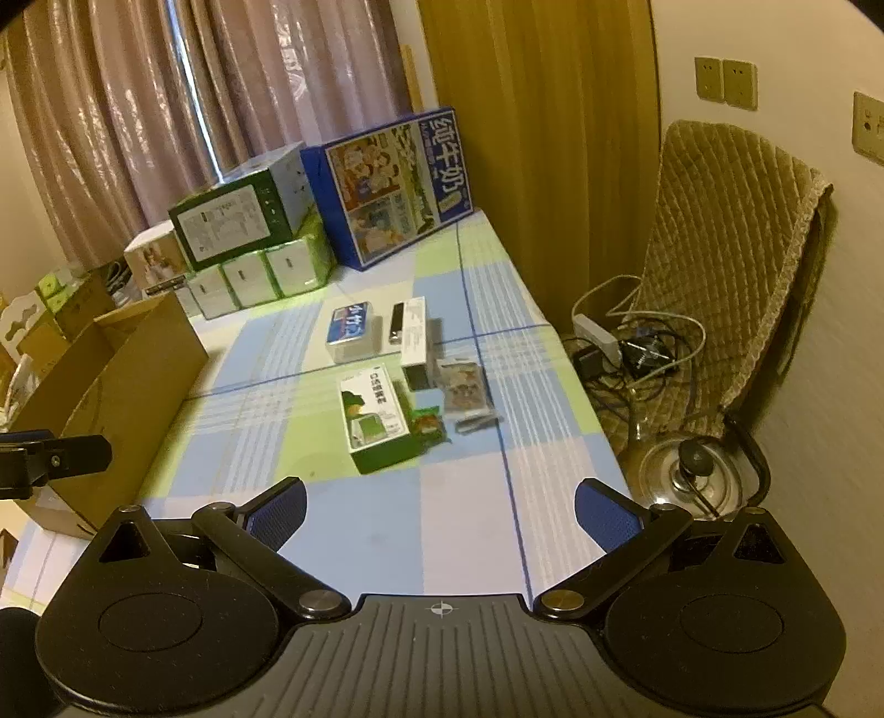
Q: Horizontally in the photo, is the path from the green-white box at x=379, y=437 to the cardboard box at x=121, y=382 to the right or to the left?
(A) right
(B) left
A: (B) left
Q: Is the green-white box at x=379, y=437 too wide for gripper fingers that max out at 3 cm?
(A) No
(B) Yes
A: (B) Yes
